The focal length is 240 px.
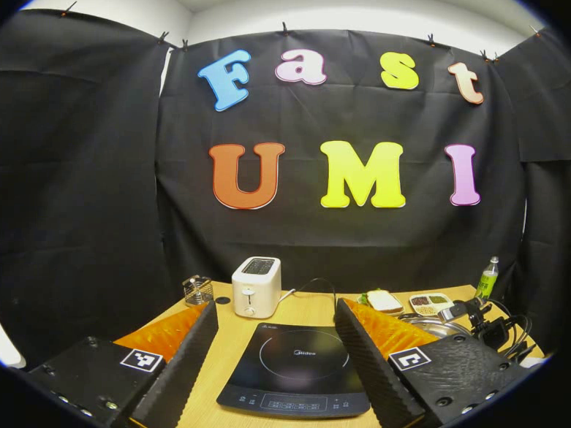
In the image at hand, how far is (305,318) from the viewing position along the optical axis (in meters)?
0.623

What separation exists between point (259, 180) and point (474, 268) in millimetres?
1042

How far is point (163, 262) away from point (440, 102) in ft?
4.708

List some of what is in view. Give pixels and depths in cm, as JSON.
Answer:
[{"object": "cooktop", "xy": [297, 372], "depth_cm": 34.9}]

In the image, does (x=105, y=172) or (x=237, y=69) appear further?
(x=237, y=69)

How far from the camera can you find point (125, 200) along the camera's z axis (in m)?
0.713

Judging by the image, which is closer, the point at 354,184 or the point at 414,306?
the point at 414,306

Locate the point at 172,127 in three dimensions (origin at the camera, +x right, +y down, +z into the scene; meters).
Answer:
(-0.490, -0.420, 0.860)

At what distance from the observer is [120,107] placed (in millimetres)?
629

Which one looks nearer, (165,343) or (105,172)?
(165,343)

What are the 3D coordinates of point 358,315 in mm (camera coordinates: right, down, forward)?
(43, 68, 120)

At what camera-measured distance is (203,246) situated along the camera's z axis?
891 mm

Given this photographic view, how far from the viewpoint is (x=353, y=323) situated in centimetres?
11.3

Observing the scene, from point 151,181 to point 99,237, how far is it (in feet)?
1.112

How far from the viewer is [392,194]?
2.640 ft

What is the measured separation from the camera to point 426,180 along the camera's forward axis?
0.782m

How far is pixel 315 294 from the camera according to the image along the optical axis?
0.776 m

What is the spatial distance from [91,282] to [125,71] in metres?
0.916
